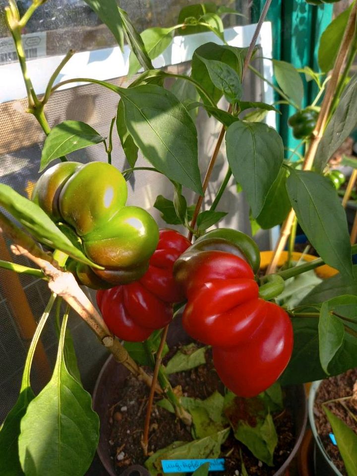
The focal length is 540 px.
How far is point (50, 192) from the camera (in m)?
0.29
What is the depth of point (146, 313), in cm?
34.8
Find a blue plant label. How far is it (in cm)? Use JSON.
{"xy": [191, 465], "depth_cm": 42.2}
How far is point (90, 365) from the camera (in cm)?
55.5
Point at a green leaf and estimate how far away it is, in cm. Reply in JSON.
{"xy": [319, 216], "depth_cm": 32.4}
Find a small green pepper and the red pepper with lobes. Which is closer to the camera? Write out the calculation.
Small green pepper: pixel (99, 218), depth ~ 28.4 cm
Red pepper with lobes: pixel (233, 317), depth ~ 31.4 cm
Compare the depths: 28.4 < 31.4
Answer: small green pepper
